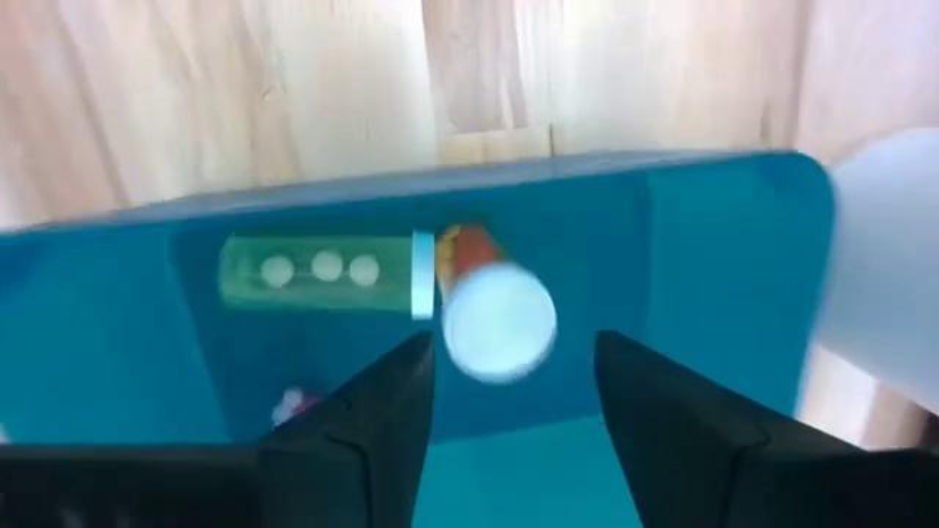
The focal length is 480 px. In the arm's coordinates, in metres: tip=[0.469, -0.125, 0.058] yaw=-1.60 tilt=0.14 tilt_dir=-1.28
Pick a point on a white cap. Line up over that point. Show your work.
White cap: at (501, 317)
Spot straight below the gripper: (519, 347)
Offset right in the picture ≈ -0.004 m
Offset up in the picture ≈ 0.007 m
Picture right, in the arm's axes = (cos(yaw), sin(yaw)) = (cos(-1.60), sin(-1.60)) = (-0.029, -1.000)
Picture up, in the arm's axes = (-sin(yaw), cos(yaw)) = (1.000, -0.029)
Move = offset right × picture right + offset up × picture up = -0.004 × (-0.029, -1.000) + 0.007 × (1.000, -0.029) = (0.007, 0.004) m
Goal = tip + move = (0.469, -0.125) + (0.007, 0.004) = (0.476, -0.121) m
Length of the move = √(0.007² + 0.004²) = 0.008 m
Lined up to begin with (within 0.02 m)? 0.008 < 0.02, so yes
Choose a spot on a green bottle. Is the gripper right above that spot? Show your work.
Green bottle: at (282, 272)
Spot straight below the gripper: (519, 347)
Offset right in the picture ≈ -0.064 m
Offset up in the picture ≈ 0.003 m
Picture right, in the arm's axes = (cos(yaw), sin(yaw)) = (cos(-1.60), sin(-1.60)) = (-0.029, -1.000)
Picture up, in the arm's axes = (-sin(yaw), cos(yaw)) = (1.000, -0.029)
Move = offset right × picture right + offset up × picture up = -0.064 × (-0.029, -1.000) + 0.003 × (1.000, -0.029) = (0.005, 0.064) m
Goal = tip + move = (0.469, -0.125) + (0.005, 0.064) = (0.474, -0.061) m
Length of the move = √(0.005² + 0.064²) = 0.064 m
Lined up (within 0.02 m)? 0.064 ≥ 0.02, so no
